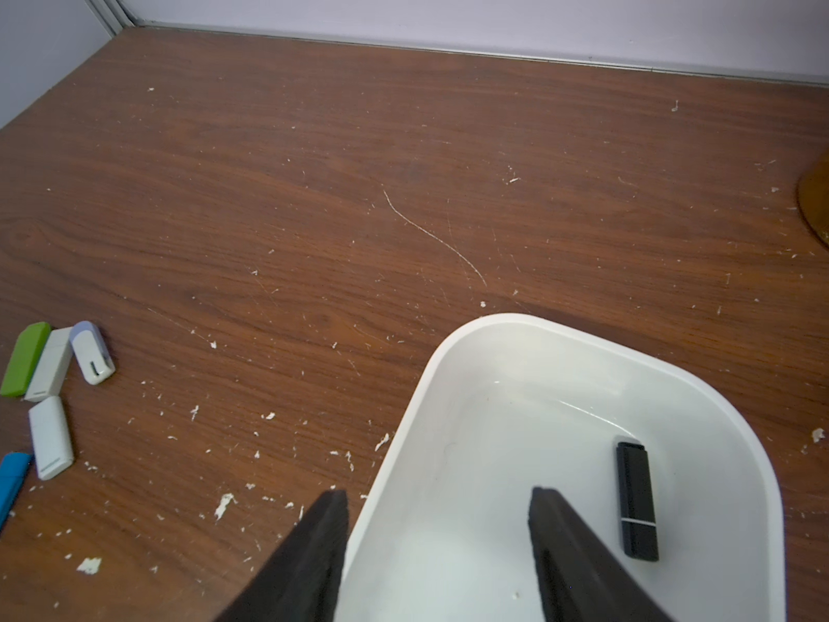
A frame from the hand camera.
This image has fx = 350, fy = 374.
(1) Side offset from my fingertips to the blue drive at (x=12, y=467), in millimetres?
Solution: left by 293
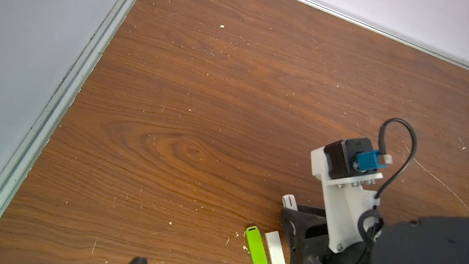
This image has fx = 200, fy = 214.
(2) Side offset from my fingertips to the green usb flash drive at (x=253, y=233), in millimetres?
Solution: right by 36
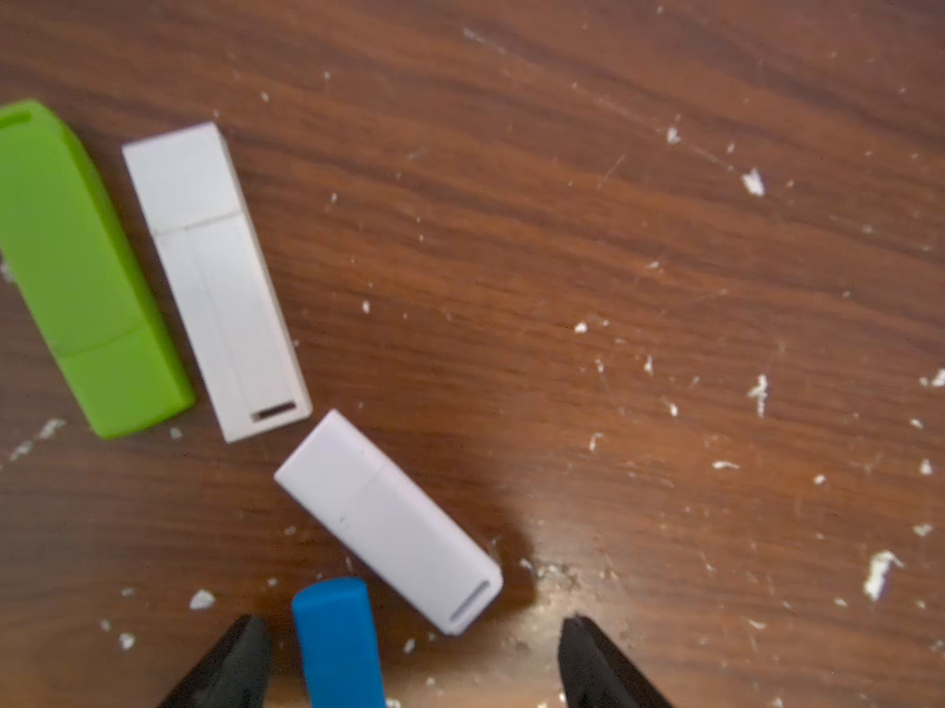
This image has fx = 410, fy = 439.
(3) Side offset from my fingertips to the white usb flash drive at (x=180, y=164), in millimetres?
Solution: left by 43
